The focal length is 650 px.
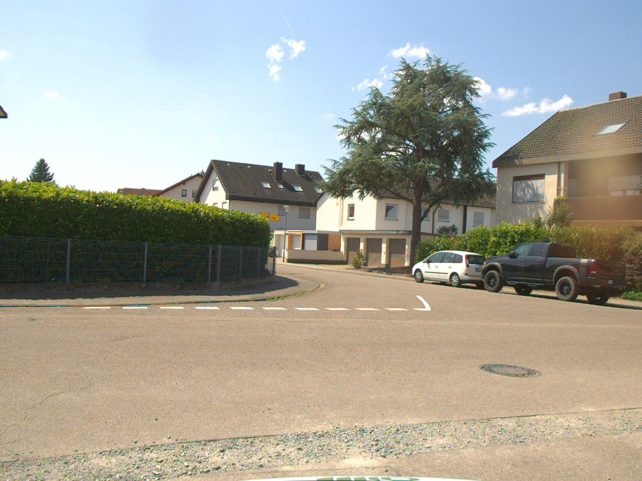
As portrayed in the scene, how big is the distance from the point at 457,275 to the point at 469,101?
15159mm

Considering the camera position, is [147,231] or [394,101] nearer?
[147,231]

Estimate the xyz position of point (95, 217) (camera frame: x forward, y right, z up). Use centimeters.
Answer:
(1693, -586, 56)

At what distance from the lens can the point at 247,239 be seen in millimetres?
22748

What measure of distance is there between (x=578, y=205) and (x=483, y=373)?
28612mm

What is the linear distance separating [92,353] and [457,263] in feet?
76.9

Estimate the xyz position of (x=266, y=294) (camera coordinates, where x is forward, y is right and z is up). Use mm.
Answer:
(19509, -1631, -1528)

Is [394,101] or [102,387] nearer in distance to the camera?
[102,387]

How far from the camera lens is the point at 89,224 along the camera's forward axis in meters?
16.8

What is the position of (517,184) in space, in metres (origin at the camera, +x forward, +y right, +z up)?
(38.45, 11.73, 3.17)

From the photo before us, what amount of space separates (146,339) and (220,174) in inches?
2756

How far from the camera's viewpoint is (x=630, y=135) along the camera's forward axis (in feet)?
108

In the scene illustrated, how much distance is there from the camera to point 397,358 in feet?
27.7

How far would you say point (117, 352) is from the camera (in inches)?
309

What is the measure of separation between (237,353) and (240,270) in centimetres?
1369

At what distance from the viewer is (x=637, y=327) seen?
13.3m

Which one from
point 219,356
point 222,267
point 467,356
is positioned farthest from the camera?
point 222,267

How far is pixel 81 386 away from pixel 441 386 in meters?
3.71

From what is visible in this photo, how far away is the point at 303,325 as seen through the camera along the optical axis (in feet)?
37.0

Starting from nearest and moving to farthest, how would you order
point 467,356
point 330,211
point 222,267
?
point 467,356 < point 222,267 < point 330,211

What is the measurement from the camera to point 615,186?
112ft

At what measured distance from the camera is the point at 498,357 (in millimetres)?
8982

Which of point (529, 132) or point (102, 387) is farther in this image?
point (529, 132)
